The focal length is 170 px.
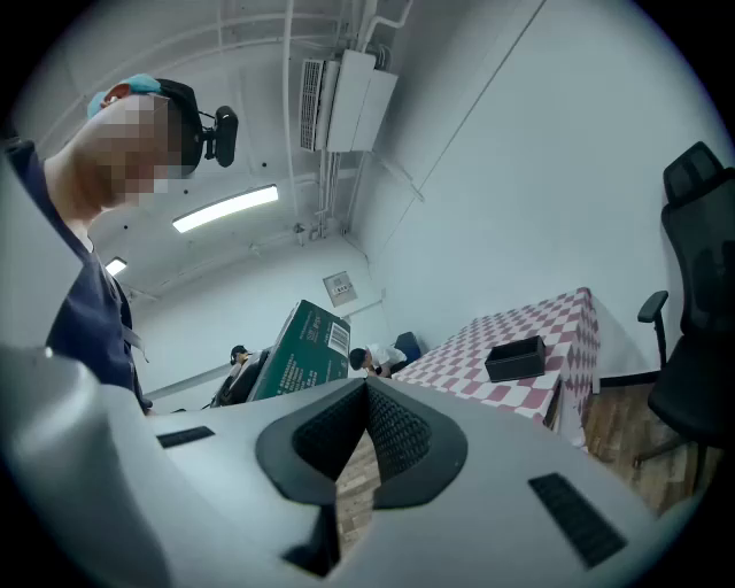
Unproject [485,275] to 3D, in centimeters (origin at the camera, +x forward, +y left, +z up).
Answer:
(127.0, -96.6, 13.6)

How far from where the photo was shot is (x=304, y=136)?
1.27 meters

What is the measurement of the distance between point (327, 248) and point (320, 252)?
148 millimetres

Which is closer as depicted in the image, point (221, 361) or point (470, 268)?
point (470, 268)

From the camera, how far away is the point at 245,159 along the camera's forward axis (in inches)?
57.41

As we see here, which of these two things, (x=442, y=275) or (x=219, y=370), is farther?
(x=219, y=370)

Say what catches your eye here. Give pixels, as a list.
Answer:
- packet [302,351]

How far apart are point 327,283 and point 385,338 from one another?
139.8 cm

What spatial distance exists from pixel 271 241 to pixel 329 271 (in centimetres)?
114.7

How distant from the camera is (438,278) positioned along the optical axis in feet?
5.86

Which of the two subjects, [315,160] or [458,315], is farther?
[315,160]

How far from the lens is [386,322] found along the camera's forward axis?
306.1 centimetres

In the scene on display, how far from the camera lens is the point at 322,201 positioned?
238.7cm

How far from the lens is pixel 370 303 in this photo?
3.07 m

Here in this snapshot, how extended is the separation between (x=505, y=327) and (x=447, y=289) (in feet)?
2.75

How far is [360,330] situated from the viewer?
9.555 ft

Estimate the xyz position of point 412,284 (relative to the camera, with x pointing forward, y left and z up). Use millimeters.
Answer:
(2236, -589, 96)

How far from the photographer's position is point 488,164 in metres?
0.90
